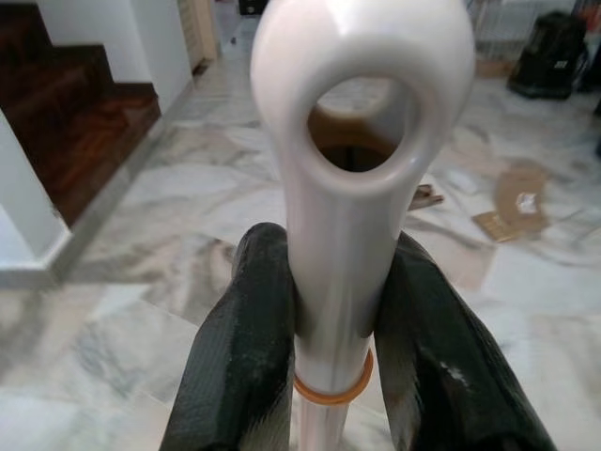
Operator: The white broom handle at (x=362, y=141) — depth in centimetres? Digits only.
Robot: 6.6
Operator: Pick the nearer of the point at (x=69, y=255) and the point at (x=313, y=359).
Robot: point at (x=313, y=359)
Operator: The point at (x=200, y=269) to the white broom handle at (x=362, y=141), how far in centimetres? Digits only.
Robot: 111.5
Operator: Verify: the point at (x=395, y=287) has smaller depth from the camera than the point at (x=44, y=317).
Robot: Yes
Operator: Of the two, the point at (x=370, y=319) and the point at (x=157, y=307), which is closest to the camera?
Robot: point at (x=370, y=319)
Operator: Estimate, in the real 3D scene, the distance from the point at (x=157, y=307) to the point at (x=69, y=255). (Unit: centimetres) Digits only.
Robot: 34.0
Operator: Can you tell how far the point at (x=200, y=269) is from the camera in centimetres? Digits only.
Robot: 112.5
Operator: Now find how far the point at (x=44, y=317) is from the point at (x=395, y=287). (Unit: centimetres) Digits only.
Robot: 118.2
